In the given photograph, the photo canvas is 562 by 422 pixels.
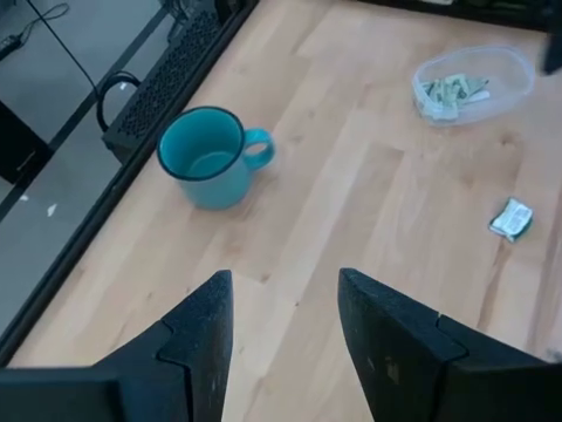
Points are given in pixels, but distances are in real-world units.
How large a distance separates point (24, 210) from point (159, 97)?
953mm

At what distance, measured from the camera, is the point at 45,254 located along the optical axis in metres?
1.401

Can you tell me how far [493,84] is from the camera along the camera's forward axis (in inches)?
22.28

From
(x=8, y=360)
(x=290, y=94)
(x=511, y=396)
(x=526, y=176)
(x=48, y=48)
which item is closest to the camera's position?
(x=511, y=396)

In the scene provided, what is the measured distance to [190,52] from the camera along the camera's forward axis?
3.464 feet

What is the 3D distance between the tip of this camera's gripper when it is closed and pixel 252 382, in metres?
0.361

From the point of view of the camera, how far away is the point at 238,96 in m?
0.621

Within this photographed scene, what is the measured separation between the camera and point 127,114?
970 mm

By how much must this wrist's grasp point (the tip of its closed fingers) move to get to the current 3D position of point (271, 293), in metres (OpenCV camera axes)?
(-0.014, 0.082, 0.359)

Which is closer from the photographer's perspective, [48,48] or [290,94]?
[290,94]

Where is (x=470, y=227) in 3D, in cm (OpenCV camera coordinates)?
(23.4, 2.1, 49.3)

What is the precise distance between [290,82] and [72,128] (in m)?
1.461

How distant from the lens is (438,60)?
57.6cm

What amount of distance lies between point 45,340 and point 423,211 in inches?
20.26

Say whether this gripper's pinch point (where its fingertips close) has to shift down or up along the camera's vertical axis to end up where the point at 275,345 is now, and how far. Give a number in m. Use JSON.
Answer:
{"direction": "down", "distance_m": 0.136}

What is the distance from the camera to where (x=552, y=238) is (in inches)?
18.99

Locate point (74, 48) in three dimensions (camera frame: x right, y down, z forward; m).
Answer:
(-1.108, -0.870, 1.934)

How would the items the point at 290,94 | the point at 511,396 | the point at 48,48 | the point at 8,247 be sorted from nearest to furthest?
the point at 511,396 → the point at 290,94 → the point at 8,247 → the point at 48,48

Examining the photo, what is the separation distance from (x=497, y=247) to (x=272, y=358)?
0.302 metres

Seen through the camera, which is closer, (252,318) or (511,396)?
(511,396)

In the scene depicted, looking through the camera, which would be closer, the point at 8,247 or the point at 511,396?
the point at 511,396

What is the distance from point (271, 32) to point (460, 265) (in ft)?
1.643

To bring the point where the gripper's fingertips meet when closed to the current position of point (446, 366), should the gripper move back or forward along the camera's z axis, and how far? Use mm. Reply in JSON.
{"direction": "back", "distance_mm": 50}

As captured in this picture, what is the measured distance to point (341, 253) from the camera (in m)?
0.488

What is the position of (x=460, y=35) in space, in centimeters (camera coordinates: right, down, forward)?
(29.1, -28.6, 64.5)

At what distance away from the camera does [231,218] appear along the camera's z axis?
0.519 metres

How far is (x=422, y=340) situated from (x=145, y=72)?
78.69 inches
